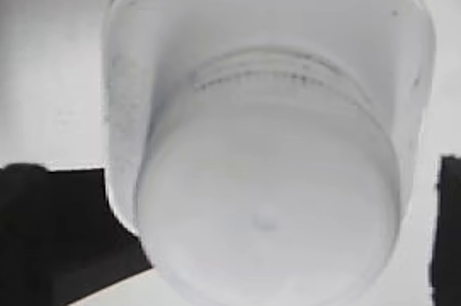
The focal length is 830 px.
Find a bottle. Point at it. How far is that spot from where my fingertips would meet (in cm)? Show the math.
Where the fingertips would meet: at (244, 222), depth ≈ 12.1 cm
Bottle: at (269, 68), depth ≈ 12.3 cm
Ahead = object depth - fingertip depth = 12.3 - 12.1 = 0.2 cm
Right of the fingertips ≈ 0.4 cm
Down from the fingertips ≈ -2.2 cm
Distance = √(ahead² + right² + down²) = √(0.2² + 0.4² + (-2.2)²) = 2.2 cm
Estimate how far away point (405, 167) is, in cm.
14.2
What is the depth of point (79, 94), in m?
0.246
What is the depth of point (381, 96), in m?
0.134
